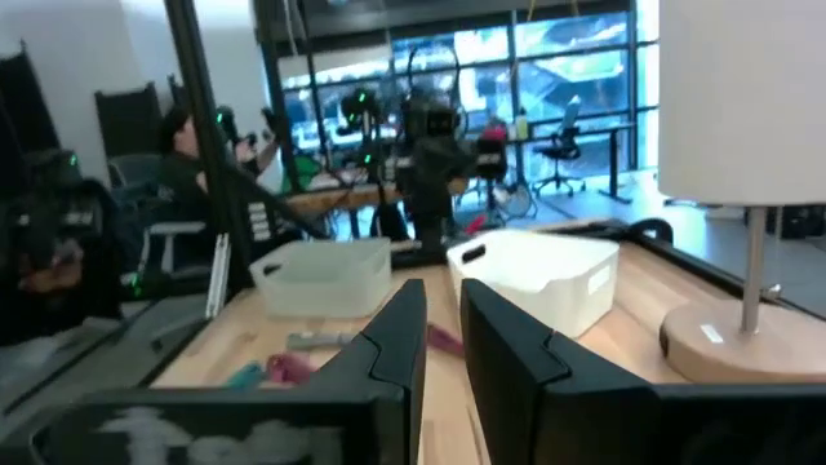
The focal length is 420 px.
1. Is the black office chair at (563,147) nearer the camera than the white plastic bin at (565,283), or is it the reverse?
The white plastic bin, it seems.
